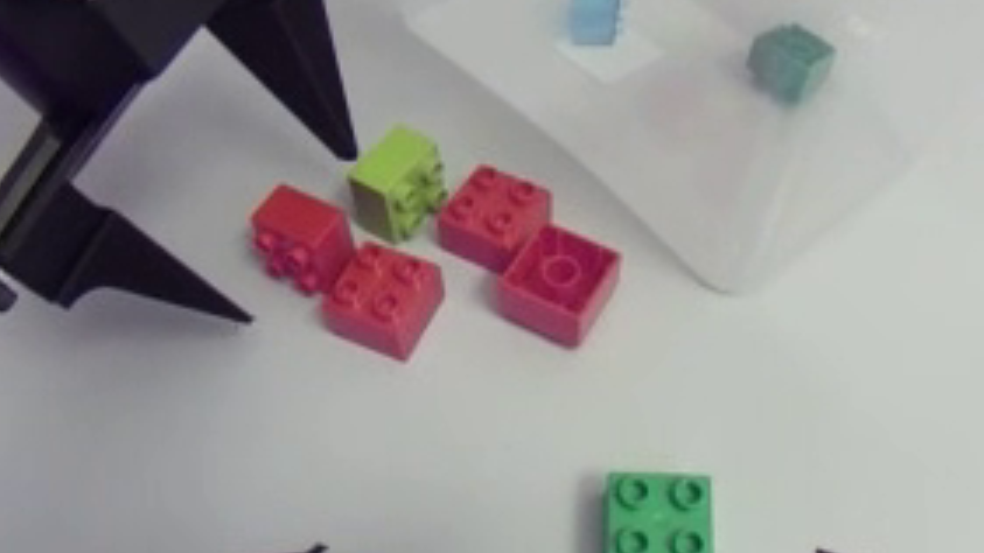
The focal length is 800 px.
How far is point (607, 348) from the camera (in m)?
0.28
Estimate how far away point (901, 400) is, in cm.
27.6
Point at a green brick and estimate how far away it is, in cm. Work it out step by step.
Location: (660, 537)
Opposite edges: (604, 530), (712, 530)
Span in the image = 712 - 604 = 108 px
True span: about 3.2 cm
Depth = focal length * true span / span in the image = 800 * 3.2 / 108 = 23.7 cm
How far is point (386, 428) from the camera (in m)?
0.27
